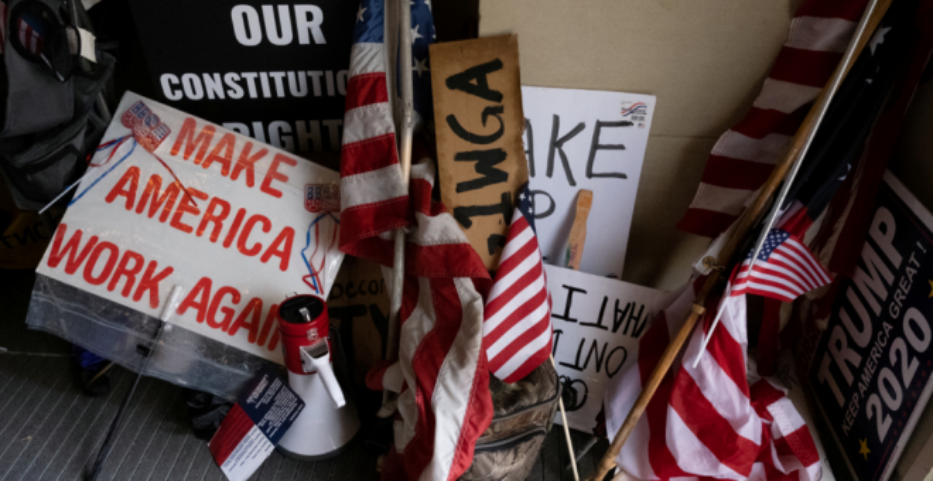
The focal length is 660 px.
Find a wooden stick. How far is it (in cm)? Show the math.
Position in the image: (578, 229)
Opposite edges: (571, 268), (585, 190)
Span in pixels = √((585 - 571)² + (268 - 190)²) = 79 px
Actual span ≈ 18.1 cm
Depth = focal length × actual span / span in pixels = 660 × 18.1 / 79 = 151.2 cm
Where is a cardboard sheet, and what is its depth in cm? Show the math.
Position in the image: (479, 137)
Opposite edges: (474, 41), (488, 268)
Span in pixels = √((488 - 474)² + (268 - 41)²) = 227 px
Actual span ≈ 45.8 cm
Depth = focal length × actual span / span in pixels = 660 × 45.8 / 227 = 133.2 cm
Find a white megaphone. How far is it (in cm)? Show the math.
Position in the image: (313, 384)
Opposite edges: (300, 296), (324, 457)
Span in pixels = √((324 - 300)² + (457 - 296)²) = 163 px
Actual span ≈ 36.0 cm
Depth = focal length × actual span / span in pixels = 660 × 36.0 / 163 = 145.8 cm
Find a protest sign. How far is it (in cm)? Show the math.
Position in the image: (198, 227)
Opposite edges: (71, 201), (339, 258)
Span in pixels = √((339 - 71)² + (258 - 201)²) = 274 px
Actual span ≈ 60.3 cm
Depth = focal length × actual span / span in pixels = 660 × 60.3 / 274 = 145.2 cm
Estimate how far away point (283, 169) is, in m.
1.470
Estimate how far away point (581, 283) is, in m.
1.528
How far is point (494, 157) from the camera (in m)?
1.352
